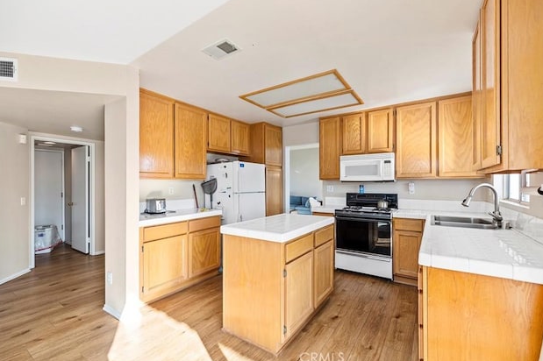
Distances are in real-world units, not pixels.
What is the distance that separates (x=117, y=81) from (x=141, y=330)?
2242 millimetres

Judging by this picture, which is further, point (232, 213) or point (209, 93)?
point (232, 213)

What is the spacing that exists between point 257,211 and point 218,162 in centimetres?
101

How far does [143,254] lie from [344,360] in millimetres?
2083

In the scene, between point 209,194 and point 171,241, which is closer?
point 171,241

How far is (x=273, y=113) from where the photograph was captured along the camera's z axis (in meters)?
3.87

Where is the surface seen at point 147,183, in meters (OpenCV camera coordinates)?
(-1.67, 0.04, 3.42)

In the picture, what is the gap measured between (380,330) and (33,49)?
3.69 m

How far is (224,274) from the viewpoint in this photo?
2146 millimetres

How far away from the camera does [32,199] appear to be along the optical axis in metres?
3.80

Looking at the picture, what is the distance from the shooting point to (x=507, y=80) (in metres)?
1.12

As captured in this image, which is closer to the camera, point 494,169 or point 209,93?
point 494,169

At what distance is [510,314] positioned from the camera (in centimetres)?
107

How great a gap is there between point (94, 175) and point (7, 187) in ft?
4.03

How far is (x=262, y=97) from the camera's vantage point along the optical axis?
10.4 feet

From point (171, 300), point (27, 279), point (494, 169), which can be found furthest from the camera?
point (27, 279)

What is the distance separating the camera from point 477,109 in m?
1.64

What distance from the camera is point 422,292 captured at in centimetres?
132

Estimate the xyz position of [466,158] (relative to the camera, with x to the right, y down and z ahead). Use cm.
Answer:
(242, -28, 310)

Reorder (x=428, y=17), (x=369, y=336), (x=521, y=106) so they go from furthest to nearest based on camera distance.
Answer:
1. (x=369, y=336)
2. (x=428, y=17)
3. (x=521, y=106)

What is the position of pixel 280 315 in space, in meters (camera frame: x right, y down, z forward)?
(0.06, 0.98, 1.83)

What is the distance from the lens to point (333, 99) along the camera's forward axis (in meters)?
3.19

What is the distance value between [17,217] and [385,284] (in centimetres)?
500
